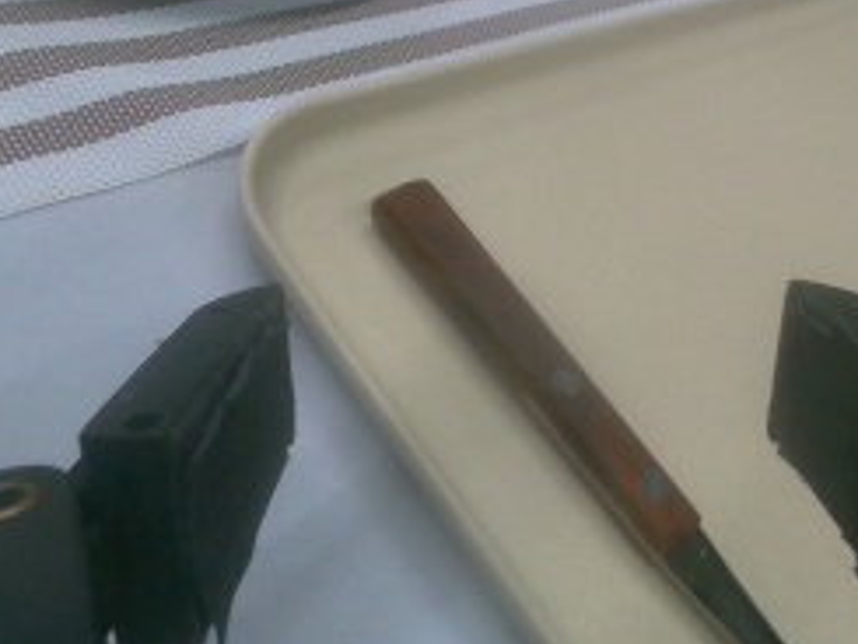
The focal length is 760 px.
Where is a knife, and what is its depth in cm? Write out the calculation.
Location: (418, 225)
Edges: (584, 466), (627, 431)
Size in pixels = √((627 − 584)² + (466 − 431)²) = 55 px
Physical size ≈ 1.2 cm
Depth = focal length × physical size / size in pixels = 760 × 1.2 / 55 = 16.6 cm
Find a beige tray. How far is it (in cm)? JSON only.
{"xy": [828, 131], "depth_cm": 26.9}
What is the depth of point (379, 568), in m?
0.138
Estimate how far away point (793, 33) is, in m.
0.306
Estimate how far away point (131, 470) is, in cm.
6.6
